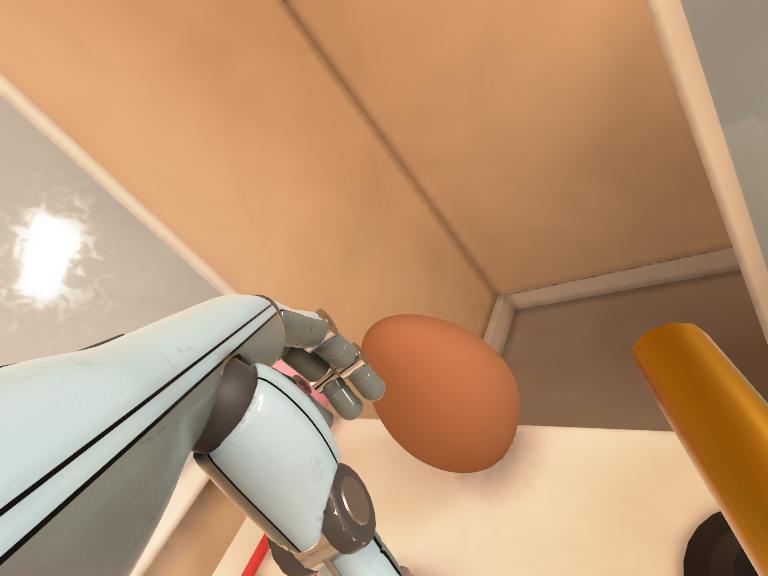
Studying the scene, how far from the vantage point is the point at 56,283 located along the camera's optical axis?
0.700 metres

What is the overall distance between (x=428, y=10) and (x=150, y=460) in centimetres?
143.5

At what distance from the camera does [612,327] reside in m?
1.500

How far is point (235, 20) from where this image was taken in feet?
3.956

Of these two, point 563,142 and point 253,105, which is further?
point 563,142

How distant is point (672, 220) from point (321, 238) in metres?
1.171

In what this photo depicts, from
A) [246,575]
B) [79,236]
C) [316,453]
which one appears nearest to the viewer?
[316,453]

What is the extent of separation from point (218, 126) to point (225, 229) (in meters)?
0.297

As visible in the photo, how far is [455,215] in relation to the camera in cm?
169.1

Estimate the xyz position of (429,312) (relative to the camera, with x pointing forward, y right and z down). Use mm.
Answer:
(1557, 178, 96)

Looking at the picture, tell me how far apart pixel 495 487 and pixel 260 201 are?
957 mm

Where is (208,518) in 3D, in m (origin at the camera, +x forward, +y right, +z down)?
(0.882, -0.390, 0.512)

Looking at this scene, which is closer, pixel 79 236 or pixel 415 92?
pixel 79 236

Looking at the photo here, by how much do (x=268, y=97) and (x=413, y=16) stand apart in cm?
51.3

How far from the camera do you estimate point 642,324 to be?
4.686 feet

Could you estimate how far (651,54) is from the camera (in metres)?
1.054

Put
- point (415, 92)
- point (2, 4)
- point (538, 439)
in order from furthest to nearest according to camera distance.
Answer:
point (415, 92) → point (2, 4) → point (538, 439)

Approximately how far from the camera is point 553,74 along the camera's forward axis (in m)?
1.179

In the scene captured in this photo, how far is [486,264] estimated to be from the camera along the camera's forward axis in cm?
181.2

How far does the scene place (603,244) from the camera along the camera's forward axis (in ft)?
4.920

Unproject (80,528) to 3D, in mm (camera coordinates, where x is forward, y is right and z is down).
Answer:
(51, -39, 31)

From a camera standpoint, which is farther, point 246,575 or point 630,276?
point 630,276

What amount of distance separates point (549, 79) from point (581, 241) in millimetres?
619
